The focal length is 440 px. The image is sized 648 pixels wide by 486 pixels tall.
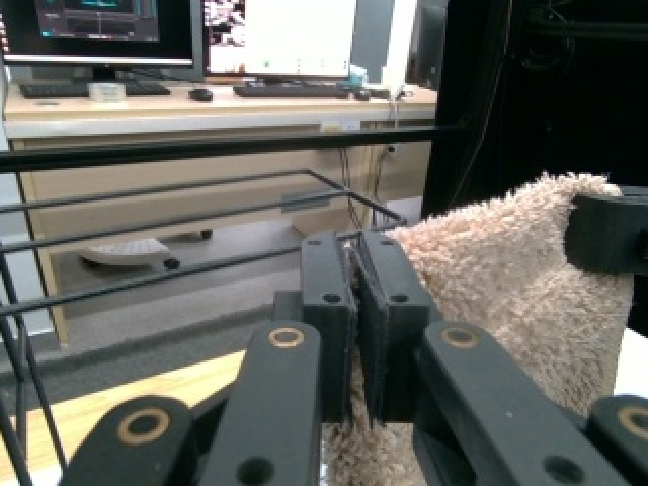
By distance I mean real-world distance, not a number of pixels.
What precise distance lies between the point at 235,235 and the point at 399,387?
7.100 feet

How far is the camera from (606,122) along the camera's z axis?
1327mm

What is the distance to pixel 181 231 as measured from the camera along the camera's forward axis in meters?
1.472

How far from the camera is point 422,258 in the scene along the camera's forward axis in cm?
13.8

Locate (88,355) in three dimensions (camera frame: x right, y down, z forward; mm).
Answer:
(-745, 355, 1345)

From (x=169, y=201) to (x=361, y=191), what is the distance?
0.749 m

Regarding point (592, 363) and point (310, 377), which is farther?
point (592, 363)

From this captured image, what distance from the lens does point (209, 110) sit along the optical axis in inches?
52.08

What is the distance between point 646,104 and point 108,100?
4.962 feet

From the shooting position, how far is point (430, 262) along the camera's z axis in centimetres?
13.8

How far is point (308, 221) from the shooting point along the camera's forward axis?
2.179m

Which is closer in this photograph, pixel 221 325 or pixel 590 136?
pixel 590 136

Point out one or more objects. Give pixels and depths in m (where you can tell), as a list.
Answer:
- towel [509, 294]: 0.151 m
- wooden desk [219, 112]: 1.331 m
- wire rack [77, 294]

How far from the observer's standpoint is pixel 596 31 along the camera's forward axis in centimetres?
123.8

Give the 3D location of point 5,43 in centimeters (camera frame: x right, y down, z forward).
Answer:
(-98.9, -61.8, 130.3)

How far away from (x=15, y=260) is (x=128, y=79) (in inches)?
30.09

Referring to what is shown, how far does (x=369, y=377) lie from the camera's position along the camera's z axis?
86 mm

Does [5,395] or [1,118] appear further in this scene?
[5,395]
